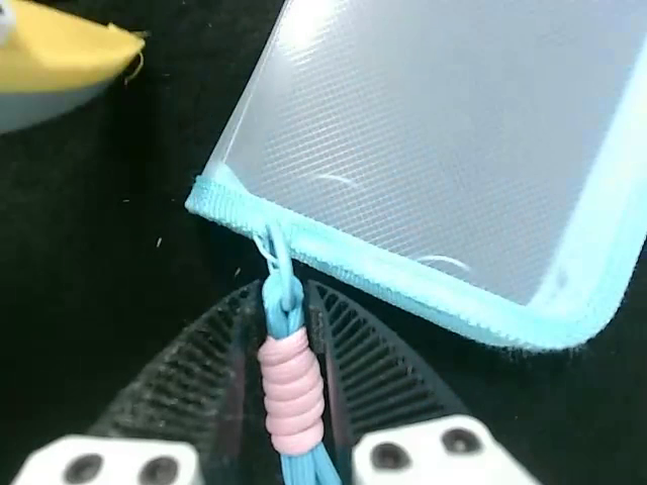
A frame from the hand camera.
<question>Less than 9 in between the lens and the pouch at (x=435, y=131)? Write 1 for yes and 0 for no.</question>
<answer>1</answer>
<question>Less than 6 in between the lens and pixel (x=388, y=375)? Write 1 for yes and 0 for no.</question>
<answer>1</answer>
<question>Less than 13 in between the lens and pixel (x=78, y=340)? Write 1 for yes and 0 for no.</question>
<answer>1</answer>
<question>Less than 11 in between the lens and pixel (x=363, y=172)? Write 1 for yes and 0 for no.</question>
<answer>1</answer>
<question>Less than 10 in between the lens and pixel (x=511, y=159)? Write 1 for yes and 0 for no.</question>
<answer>1</answer>
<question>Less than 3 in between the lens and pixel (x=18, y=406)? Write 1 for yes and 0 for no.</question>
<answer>0</answer>
